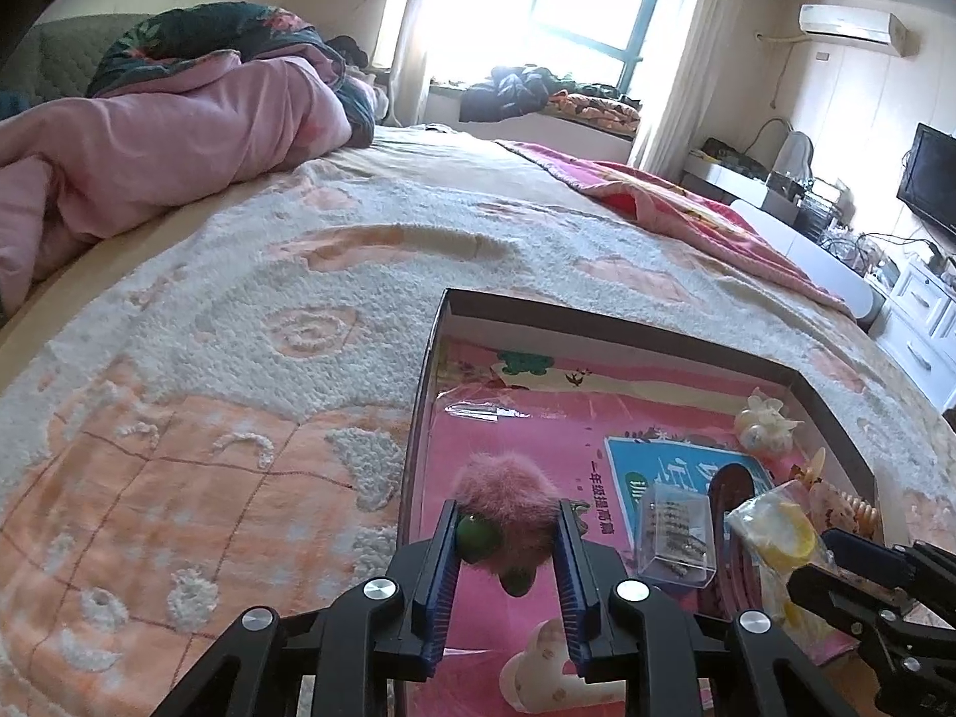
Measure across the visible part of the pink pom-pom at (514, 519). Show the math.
Physical size ≈ 3.6 cm
Endpoints: (491, 455), (534, 571)
Size in the image = √((534 - 491)² + (571 - 455)²) = 124 px
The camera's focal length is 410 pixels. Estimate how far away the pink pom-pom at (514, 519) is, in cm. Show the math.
Depth = focal length × physical size / size in the image = 410 × 3.6 / 124 = 11.9 cm
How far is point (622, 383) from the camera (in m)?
0.266
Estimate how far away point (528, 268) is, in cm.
37.5
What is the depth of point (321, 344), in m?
0.237
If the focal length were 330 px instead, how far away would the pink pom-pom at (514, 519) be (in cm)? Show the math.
Depth = focal length × physical size / size in the image = 330 × 3.6 / 124 = 9.6 cm
